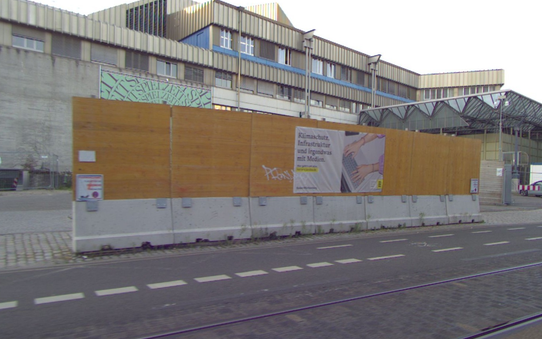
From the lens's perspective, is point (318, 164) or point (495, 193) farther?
point (495, 193)

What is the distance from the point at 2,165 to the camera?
19780 mm

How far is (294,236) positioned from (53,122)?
22.0m

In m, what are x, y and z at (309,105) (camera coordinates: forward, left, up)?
(42.09, -4.10, 6.58)

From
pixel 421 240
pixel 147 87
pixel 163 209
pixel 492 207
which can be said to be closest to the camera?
pixel 163 209

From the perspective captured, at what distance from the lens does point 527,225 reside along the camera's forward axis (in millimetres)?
13188

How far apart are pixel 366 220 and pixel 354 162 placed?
171cm

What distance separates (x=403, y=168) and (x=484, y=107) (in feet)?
108

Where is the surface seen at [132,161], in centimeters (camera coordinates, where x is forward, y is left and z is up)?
(820, 297, 16)

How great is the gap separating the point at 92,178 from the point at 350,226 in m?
7.10

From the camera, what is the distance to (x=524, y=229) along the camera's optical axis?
12.1m

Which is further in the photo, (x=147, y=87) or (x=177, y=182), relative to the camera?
(x=147, y=87)

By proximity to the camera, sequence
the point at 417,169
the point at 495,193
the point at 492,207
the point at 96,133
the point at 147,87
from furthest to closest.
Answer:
the point at 147,87
the point at 495,193
the point at 492,207
the point at 417,169
the point at 96,133

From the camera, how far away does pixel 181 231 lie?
8.57 metres

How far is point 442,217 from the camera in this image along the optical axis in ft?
45.2

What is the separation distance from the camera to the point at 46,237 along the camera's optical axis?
8524mm

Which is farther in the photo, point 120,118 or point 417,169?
point 417,169

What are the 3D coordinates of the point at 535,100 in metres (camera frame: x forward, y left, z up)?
(39.47, -26.07, 6.56)

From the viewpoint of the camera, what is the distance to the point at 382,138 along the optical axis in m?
12.2

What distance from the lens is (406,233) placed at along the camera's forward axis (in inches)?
425

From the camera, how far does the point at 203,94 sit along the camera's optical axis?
3304 centimetres

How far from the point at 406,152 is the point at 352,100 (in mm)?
37048

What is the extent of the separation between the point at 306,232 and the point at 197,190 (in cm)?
323
